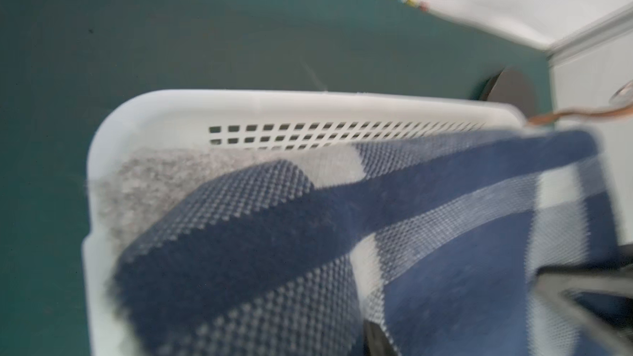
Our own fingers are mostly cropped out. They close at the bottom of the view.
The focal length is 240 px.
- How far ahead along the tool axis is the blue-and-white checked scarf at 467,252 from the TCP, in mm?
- About 42 millimetres
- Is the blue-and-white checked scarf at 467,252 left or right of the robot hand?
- Right
